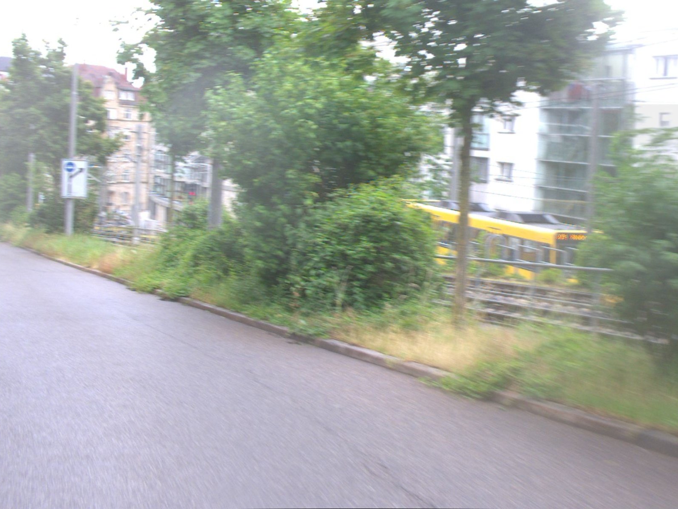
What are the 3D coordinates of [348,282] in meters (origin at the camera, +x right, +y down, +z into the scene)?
(0.12, 0.35, 18.18)

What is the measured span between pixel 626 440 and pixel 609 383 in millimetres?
1086

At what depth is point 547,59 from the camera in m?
14.9

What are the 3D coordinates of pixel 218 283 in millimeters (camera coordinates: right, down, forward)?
(-2111, 507, 25406)

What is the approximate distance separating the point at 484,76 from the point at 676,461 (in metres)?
6.65

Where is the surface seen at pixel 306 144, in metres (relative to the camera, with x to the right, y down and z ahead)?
(-0.47, -1.58, 20.92)

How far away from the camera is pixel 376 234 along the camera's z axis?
718 inches

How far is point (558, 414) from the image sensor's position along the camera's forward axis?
10.9 metres

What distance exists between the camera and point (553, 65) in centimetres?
1499

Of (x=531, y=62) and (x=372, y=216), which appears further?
(x=372, y=216)

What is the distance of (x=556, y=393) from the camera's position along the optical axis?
11.3 m

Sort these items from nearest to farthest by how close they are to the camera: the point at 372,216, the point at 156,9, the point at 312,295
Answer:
the point at 372,216 < the point at 312,295 < the point at 156,9

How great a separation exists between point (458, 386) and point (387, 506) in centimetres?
504

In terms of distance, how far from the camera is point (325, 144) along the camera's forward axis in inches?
818

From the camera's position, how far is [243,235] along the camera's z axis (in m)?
25.8

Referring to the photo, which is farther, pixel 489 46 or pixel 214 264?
pixel 214 264

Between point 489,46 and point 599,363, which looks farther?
point 489,46

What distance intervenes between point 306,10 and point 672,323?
678 inches

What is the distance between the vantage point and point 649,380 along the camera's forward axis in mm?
10686

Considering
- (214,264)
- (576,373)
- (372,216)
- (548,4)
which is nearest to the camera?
(576,373)

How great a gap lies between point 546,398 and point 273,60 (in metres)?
14.3

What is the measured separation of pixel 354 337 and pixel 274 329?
328cm

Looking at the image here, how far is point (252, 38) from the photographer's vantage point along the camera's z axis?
24.8m
